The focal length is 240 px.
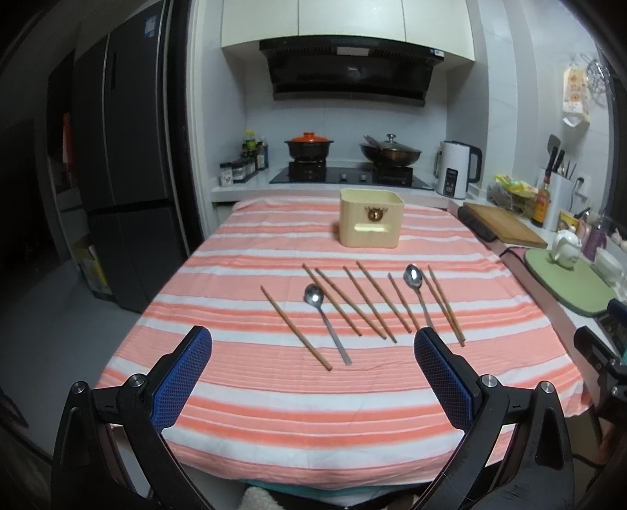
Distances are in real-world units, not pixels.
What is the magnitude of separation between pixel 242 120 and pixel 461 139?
127.1cm

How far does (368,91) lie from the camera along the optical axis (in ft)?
3.573

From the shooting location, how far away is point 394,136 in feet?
3.495

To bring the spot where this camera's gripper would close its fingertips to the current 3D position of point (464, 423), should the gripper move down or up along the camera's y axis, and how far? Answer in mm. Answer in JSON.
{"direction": "down", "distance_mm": 20}

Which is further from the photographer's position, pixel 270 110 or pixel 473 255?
pixel 270 110

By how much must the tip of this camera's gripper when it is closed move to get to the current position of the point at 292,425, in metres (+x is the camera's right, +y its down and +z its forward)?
(-0.022, 0.163, 0.110)

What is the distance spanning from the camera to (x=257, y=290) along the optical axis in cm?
47.7

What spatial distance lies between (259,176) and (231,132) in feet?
0.962

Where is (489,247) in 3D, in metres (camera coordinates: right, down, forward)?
(0.544, -0.038, 0.595)

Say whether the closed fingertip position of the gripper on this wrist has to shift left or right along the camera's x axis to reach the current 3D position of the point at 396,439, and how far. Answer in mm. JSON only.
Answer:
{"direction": "right", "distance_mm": 99}

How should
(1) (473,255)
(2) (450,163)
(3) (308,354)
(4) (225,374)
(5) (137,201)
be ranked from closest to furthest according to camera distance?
(4) (225,374) < (3) (308,354) < (1) (473,255) < (2) (450,163) < (5) (137,201)

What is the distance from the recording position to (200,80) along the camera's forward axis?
702mm

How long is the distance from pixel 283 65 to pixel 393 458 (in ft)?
4.863

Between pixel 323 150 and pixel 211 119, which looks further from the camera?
pixel 323 150

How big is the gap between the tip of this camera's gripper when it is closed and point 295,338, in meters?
0.258

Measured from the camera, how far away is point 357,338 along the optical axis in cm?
36.9

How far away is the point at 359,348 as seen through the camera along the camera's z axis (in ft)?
1.151

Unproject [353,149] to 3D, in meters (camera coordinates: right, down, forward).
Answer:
(0.259, -0.679, 1.366)

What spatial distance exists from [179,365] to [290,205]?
2.826ft

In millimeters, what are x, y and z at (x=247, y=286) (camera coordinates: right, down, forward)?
(-133, 55, 488)

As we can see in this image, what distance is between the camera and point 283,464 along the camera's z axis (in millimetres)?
195

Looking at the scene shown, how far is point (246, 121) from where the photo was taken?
1.291 metres

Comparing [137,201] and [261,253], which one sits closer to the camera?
[261,253]

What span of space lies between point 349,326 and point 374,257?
0.240m

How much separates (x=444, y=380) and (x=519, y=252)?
0.639 metres

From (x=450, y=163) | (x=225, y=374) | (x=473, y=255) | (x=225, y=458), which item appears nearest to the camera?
(x=225, y=458)

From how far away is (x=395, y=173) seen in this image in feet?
3.605
